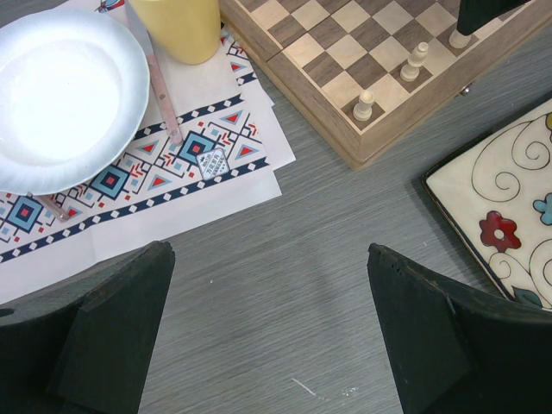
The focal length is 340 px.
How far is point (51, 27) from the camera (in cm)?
35.9
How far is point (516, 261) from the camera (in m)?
0.29
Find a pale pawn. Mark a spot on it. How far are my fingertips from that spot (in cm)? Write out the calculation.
Where the fingertips would meet: pixel (269, 250), depth ~ 14.9 cm
Pale pawn: pixel (363, 108), depth ~ 30.5 cm
Forward = object depth - fingertip depth = 30.5 - 14.9 = 15.6 cm
Right of the fingertips ~ 8.2 cm
Down from the fingertips ~ -10.9 cm
Total distance = sqrt(forward**2 + right**2 + down**2) = sqrt(15.6**2 + 8.2**2 + (-10.9)**2) = 20.7 cm
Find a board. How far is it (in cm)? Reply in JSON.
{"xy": [324, 51], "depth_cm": 33.9}
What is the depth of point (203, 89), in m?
0.37
